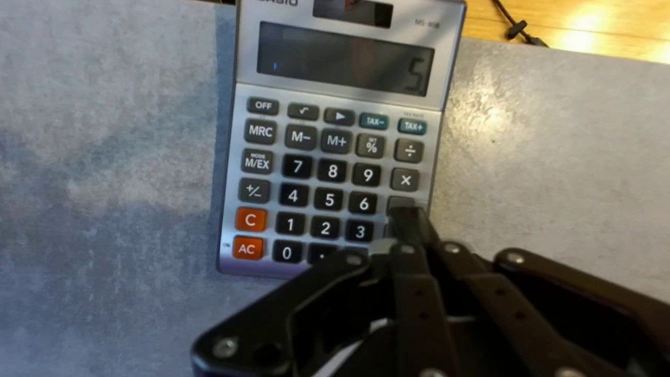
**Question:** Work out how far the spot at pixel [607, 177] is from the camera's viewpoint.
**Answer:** The camera is 217 millimeters from the spot at pixel [607, 177].

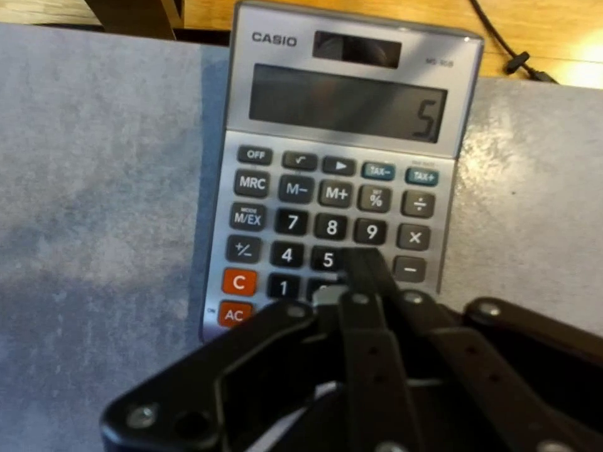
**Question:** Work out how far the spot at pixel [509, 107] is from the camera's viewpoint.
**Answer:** The camera is 224 millimeters from the spot at pixel [509, 107].

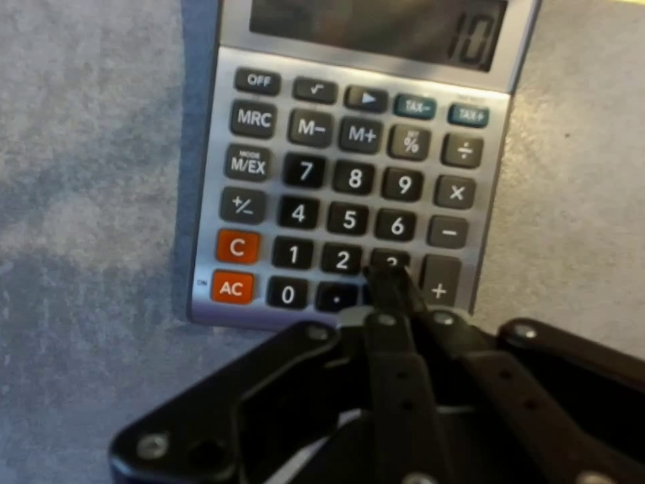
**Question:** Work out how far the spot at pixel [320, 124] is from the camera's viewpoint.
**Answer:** The camera is 165 millimeters from the spot at pixel [320, 124].

